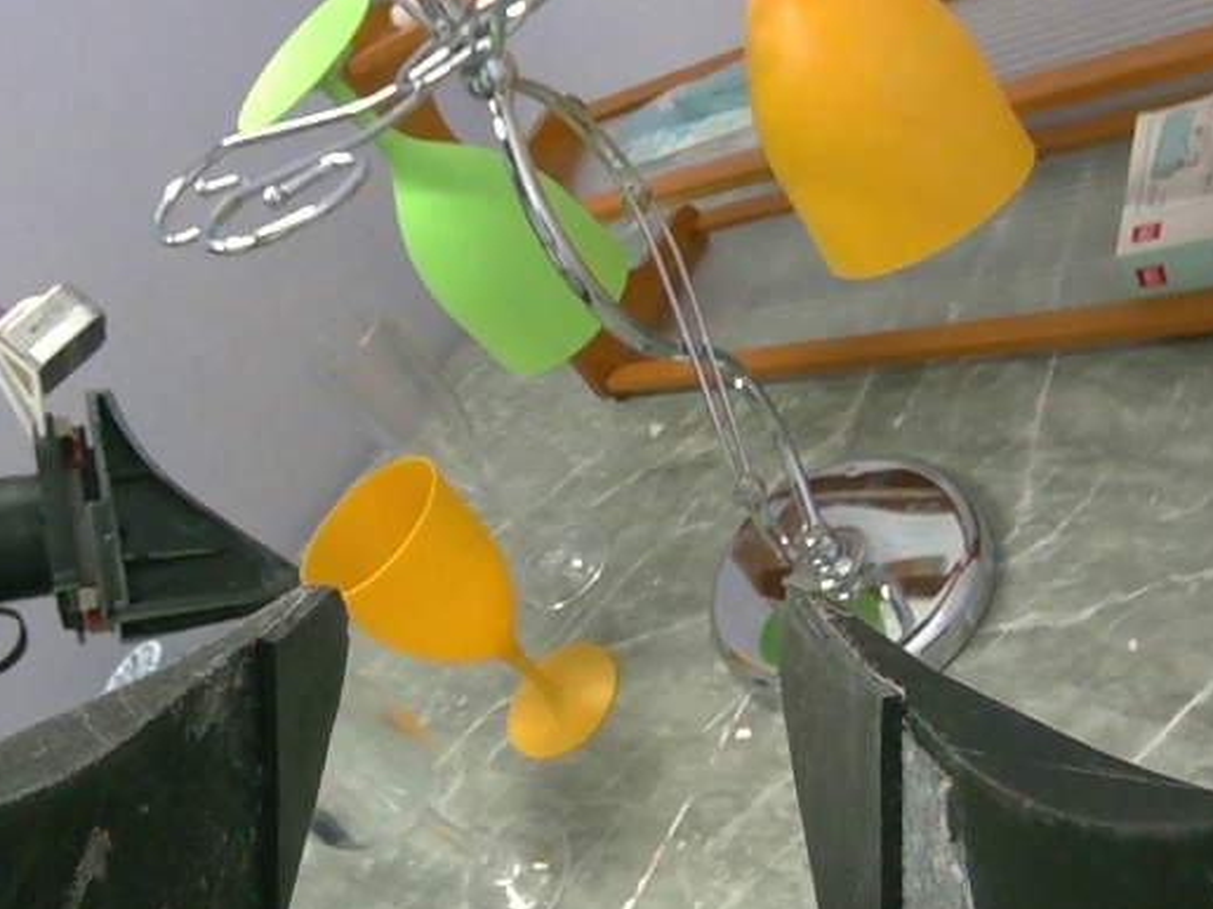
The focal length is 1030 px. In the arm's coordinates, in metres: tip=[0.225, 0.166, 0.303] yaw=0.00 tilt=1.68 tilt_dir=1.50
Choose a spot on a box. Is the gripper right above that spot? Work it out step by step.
Box: pixel (1188, 246)
Going straight down, the gripper lands: below the image
Error right in the image ≈ 0.167 m
Error up in the image ≈ 0.325 m
Image right, in the arm's axes = (cos(yaw), sin(yaw)) = (cos(0.00), sin(0.00)) = (1.000, 0.000)
Image up, in the arm's axes = (-sin(yaw), cos(yaw)) = (0.000, 1.000)
Move = error right × image right + error up × image up = 0.167 × (1.000, 0.000) + 0.325 × (0.000, 1.000) = (0.167, 0.325) m
Target = tip + move = (0.225, 0.166) + (0.167, 0.325) = (0.392, 0.491) m
Distance to move = √(0.167² + 0.325²) = 0.365 m
Lined up (within 0.02 m)? 0.365 ≥ 0.02, so no
